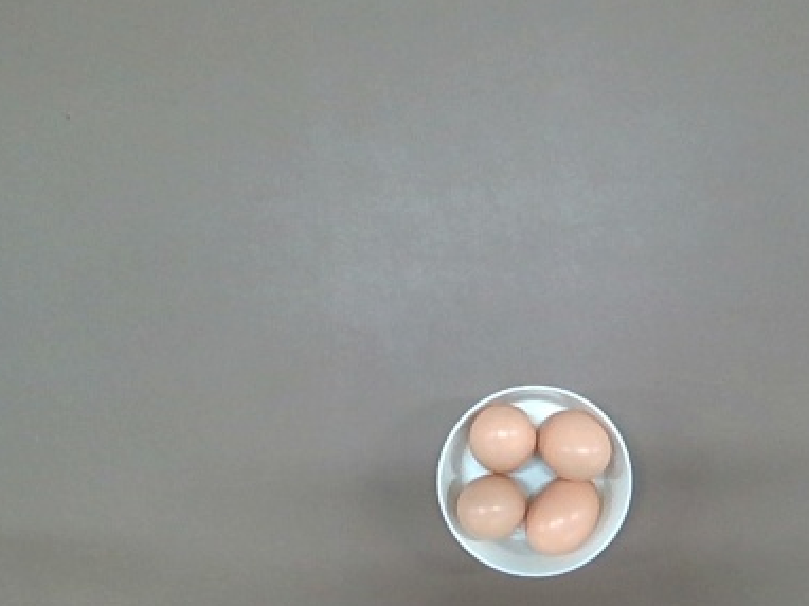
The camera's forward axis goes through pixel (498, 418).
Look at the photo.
Q: What is the camera-relative position of the brown egg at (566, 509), in centimeters, with the axes x right, y down, z forward?
A: [4.2, 5.6, 50.5]
